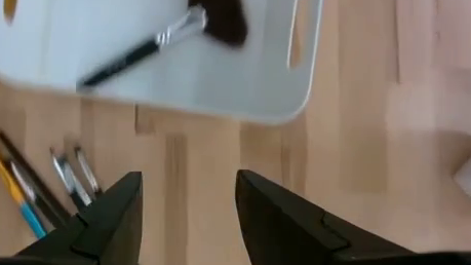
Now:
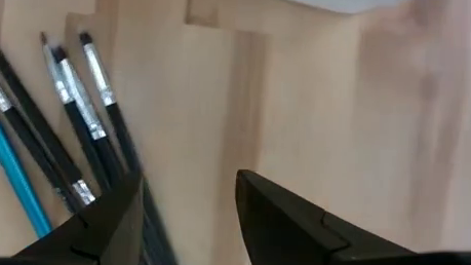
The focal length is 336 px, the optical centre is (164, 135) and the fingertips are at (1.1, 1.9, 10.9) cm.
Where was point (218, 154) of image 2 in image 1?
[163, 211]
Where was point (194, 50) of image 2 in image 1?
[143, 149]
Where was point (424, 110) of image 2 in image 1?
[284, 169]
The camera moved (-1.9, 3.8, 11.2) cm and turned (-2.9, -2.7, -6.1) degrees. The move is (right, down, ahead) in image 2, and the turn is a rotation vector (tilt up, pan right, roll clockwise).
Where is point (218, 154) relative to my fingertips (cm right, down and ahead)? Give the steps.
In image 1: (163, 211)
Lens distortion: small
Corrected for the turn = (163, 211) rotated by (2.9, 2.7, 6.1) degrees = (172, 194)
Parallax in x = 172 - 218 = -46 px
Pixels from centre = 172 - 164 = 8 px
Depth = (focal length · move right - pixels from centre · move ahead) / parallax = (336 · (-1.9) - 8 · 11.2) / (-46) = (-638.4 - 89.6) / (-46) = -728 / (-46) = 15.8 cm
Right of the camera = (x - centre x) · depth / focal length = (218 - 164) · 15.8 / 336 = 2.5 cm
Down from the camera = (y - centre y) · depth / focal length = (154 - 135) · 15.8 / 336 = 0.9 cm
From the fingertips = (right, down, depth) - fingertips = (2.5, 0.9, 15.8) - (1.1, 1.9, 10.9) = (1.4, -1.0, 4.9) cm
Between the fingers? no
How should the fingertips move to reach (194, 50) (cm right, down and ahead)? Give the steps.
In image 1: (143, 149)
Lens distortion: small
Corrected for the turn = (143, 149) rotated by (2.9, 2.7, 6.1) degrees = (158, 131)
Parallax in y = 131 - 50 = 81 px
Pixels from centre = 131 - 135 = -4 px
Depth = (focal length · move down - pixels from centre · move ahead) / parallax = (336 · 3.8 - (-4) · 11.2) / 81 = (1276.8 - (-44.8)) / 81 = 1321.6 / 81 = 16.3 cm
Right of the camera = (x - centre x) · depth / focal length = (194 - 164) · 16.3 / 336 = 1.5 cm
Down from the camera = (y - centre y) · depth / focal length = (50 - 135) · 16.3 / 336 = -4.1 cm
From the fingertips = (right, down, depth) - fingertips = (1.5, -4.1, 16.3) - (1.1, 1.9, 10.9) = (0.4, -6.0, 5.4) cm
Between the fingers? no
